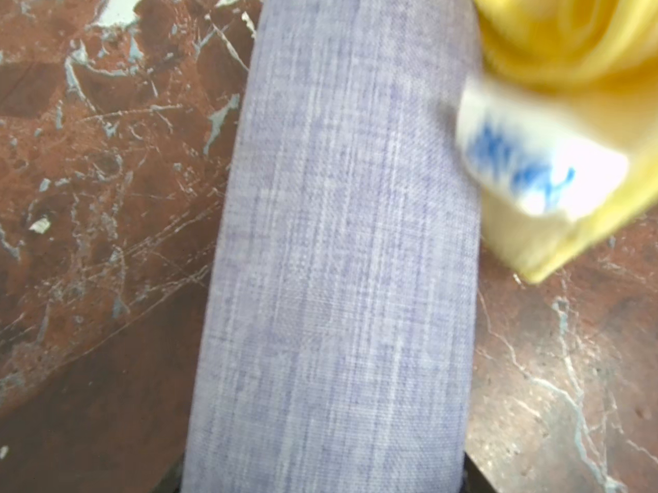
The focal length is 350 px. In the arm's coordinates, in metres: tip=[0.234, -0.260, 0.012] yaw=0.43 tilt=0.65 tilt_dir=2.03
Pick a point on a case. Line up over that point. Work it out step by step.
Case: pixel (338, 279)
Going straight down, the gripper lands at: (323, 455)
Error right in the picture ~ 0.004 m
Error up in the picture ~ 0.042 m
Picture right, in the arm's axes = (cos(yaw), sin(yaw)) = (cos(0.43), sin(0.43)) = (0.909, 0.417)
Picture up, in the arm's axes = (-sin(yaw), cos(yaw)) = (-0.417, 0.909)
Move = error right * picture right + error up * picture up = 0.004 * (0.909, 0.417) + 0.042 * (-0.417, 0.909) = (-0.014, 0.040) m
Target = tip + move = (0.234, -0.260) + (-0.014, 0.040) = (0.220, -0.220) m
Length of the move = sqrt((-0.014)**2 + 0.040**2) = 0.042 m
Already lined up (within 0.02 m)? 0.042 >= 0.02, so no
